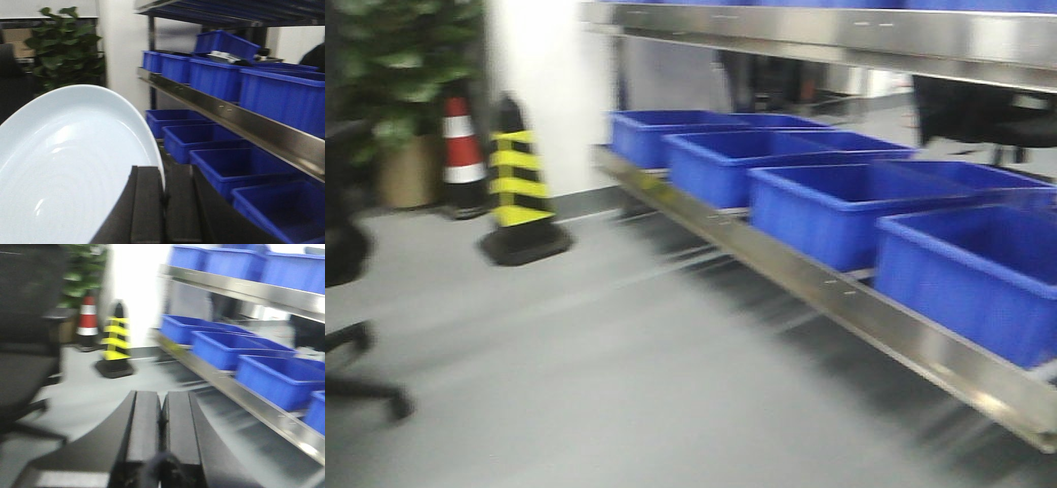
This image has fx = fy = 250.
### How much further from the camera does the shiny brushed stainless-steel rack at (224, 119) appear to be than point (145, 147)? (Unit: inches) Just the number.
35

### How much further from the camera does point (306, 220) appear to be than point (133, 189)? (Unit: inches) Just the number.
43

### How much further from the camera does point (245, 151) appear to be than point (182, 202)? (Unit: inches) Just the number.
59

